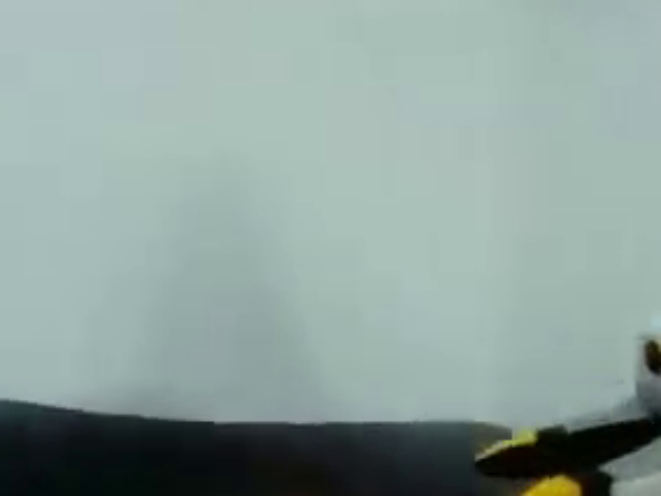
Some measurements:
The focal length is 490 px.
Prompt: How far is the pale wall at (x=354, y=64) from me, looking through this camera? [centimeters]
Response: About 64.1 centimeters.

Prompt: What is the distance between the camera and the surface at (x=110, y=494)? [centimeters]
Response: About 27.6 centimeters.

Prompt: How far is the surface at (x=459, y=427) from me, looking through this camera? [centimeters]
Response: About 73.5 centimeters.

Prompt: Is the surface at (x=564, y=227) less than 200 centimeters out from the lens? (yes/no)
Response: Yes.

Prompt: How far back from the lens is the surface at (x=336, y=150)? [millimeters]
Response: About 631 millimeters.

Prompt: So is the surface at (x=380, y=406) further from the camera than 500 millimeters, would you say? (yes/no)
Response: Yes.

